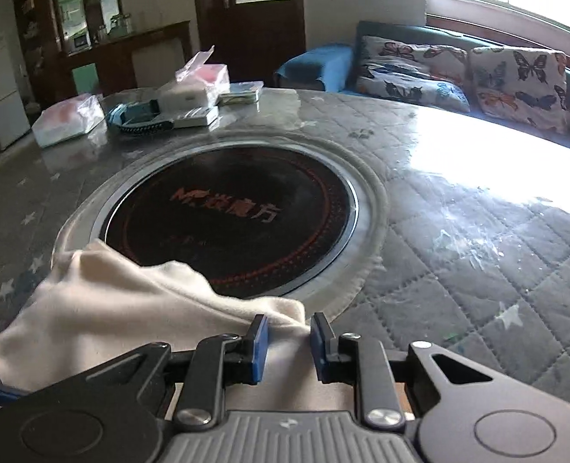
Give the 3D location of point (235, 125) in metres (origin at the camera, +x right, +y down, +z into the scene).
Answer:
(-0.070, -0.148, 0.431)

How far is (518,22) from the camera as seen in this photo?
1.54 m

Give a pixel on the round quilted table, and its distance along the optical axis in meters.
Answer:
(484,273), 0.205 meters

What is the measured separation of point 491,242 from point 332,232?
0.14 metres

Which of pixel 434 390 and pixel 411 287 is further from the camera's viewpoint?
pixel 411 287

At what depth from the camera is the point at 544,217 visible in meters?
0.25

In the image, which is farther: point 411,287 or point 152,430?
point 411,287

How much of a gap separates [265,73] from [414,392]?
2.53m

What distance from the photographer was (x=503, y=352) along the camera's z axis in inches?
6.08

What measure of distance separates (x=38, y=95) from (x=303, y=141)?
184.33 inches

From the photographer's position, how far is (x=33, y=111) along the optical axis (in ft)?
10.11

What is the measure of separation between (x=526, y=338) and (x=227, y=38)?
2.70 meters

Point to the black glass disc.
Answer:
(227, 221)

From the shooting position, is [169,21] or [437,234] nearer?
[437,234]

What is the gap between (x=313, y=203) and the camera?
287 millimetres

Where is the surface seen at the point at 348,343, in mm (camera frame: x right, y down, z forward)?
(20, 35, 96)

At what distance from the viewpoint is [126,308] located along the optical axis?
15.6cm

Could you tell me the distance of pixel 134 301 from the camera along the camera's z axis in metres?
0.16

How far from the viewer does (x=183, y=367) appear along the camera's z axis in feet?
0.27
